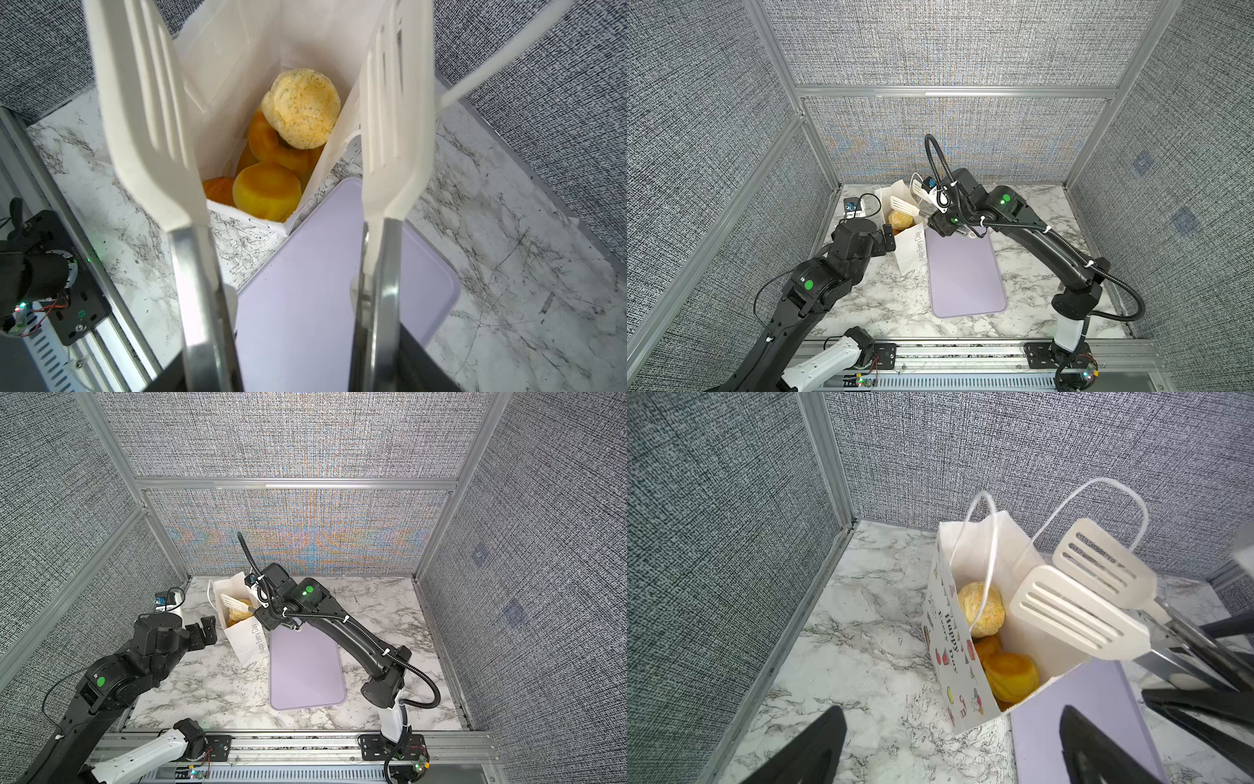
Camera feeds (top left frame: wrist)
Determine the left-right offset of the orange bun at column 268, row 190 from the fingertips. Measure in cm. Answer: left: 3.3
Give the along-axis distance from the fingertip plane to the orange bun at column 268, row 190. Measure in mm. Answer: 133
